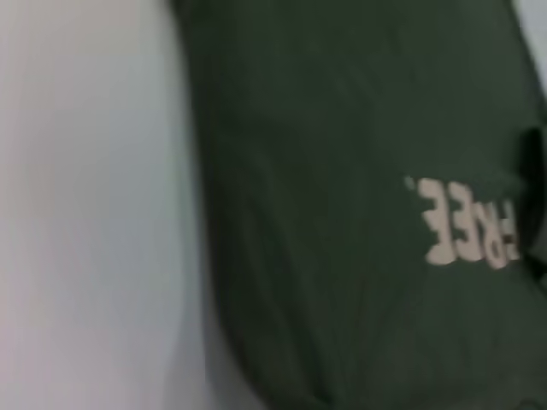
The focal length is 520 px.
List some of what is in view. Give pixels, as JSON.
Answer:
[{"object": "lettering", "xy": [469, 225]}]

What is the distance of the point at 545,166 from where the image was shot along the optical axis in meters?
0.48
